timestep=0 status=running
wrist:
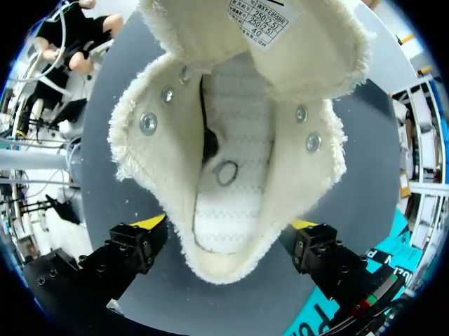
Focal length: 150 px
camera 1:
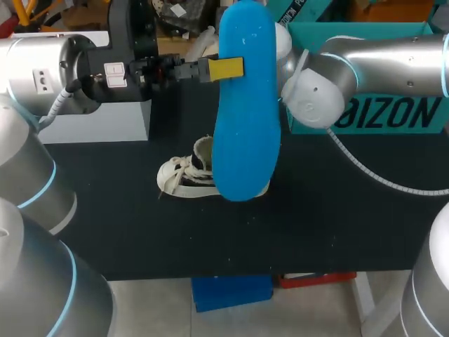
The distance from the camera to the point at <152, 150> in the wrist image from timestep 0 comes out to 64 mm.
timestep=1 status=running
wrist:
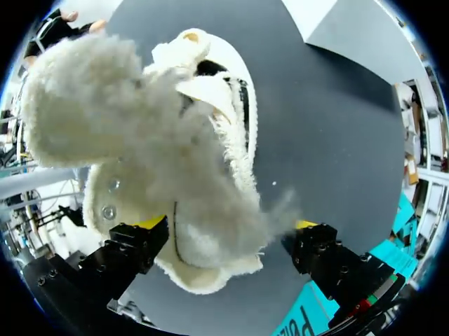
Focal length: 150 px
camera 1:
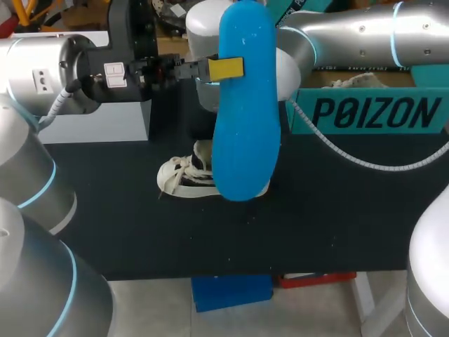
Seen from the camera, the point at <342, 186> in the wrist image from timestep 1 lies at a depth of 152 mm.
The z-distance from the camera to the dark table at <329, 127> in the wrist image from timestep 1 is 144 mm.
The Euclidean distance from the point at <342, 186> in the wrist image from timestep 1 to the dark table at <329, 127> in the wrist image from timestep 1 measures 81 mm.
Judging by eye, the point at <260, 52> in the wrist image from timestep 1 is 135 mm from the camera.
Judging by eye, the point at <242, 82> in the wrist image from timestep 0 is 147 mm from the camera.
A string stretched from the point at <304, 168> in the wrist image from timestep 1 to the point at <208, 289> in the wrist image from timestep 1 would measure 171 mm.
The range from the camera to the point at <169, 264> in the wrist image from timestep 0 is 143 mm.
